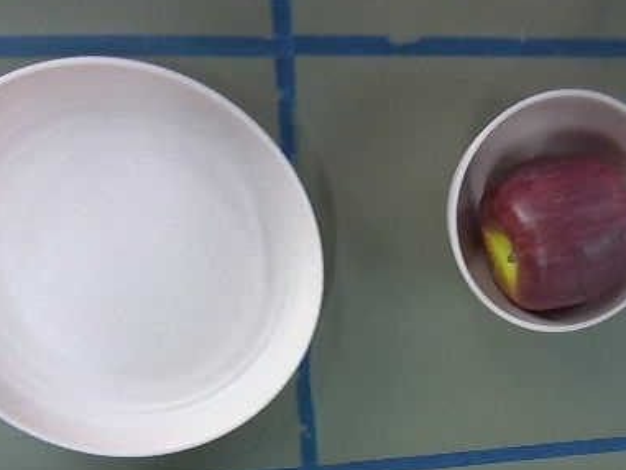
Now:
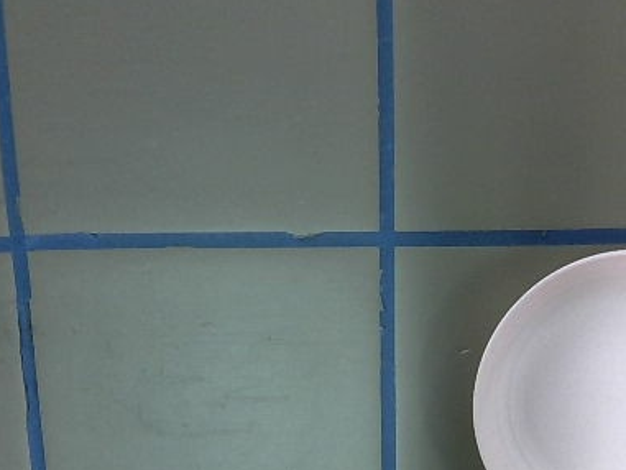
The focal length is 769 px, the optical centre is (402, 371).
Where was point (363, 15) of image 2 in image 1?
out of view
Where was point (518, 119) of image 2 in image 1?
out of view
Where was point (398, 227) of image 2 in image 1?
out of view
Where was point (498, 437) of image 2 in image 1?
out of view
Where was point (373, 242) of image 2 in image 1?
out of view
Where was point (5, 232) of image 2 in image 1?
out of view
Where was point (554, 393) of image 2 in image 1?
[40, 260]
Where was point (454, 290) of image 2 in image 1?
out of view
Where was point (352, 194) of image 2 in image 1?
out of view
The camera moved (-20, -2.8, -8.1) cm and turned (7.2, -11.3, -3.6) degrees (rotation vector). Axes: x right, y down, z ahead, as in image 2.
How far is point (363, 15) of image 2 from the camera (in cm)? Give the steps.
Match in image 1: out of view, so can't triangulate
Estimated depth ~ 46.7 cm
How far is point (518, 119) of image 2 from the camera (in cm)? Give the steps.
Match in image 1: out of view, so can't triangulate
Estimated depth ~ 47.7 cm
